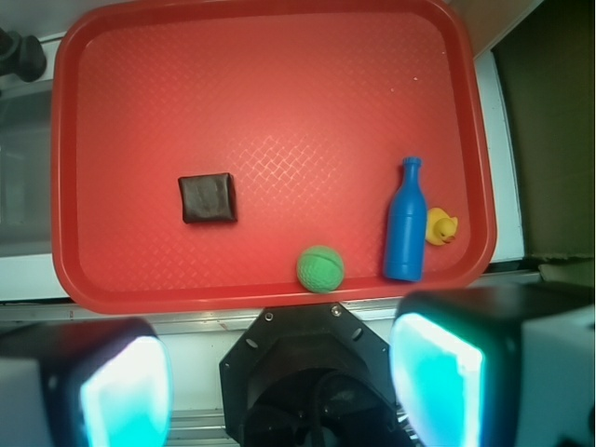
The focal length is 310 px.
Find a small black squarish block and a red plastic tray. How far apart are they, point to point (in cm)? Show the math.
Small black squarish block: pixel (206, 197), depth ~ 27.2 cm
Red plastic tray: pixel (261, 55), depth ~ 30.0 cm
Offset in the image plane ~ 15.2 cm
Depth offset = 30.0 - 27.2 = 2.8 cm
Distance = sqrt(offset in the image plane**2 + depth offset**2) = sqrt(15.2**2 + 2.8**2) = 15.5 cm
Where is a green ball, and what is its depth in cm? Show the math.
Pixel: (321, 268)
Edges: (296, 269), (344, 269)
Size in pixels = 344 - 296 = 48 px
Actual size ~ 4.0 cm
Depth = focal length * actual size / size in pixels = 310 * 4.0 / 48 = 25.8 cm
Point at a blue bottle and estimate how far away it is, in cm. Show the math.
Pixel: (407, 223)
Edges: (401, 281), (414, 156)
Size in pixels = sqrt((414 - 401)**2 + (281 - 156)**2) = 126 px
Actual size ~ 11.1 cm
Depth = focal length * actual size / size in pixels = 310 * 11.1 / 126 = 27.3 cm
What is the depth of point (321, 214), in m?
0.294
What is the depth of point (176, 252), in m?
0.289
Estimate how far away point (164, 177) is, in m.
0.292
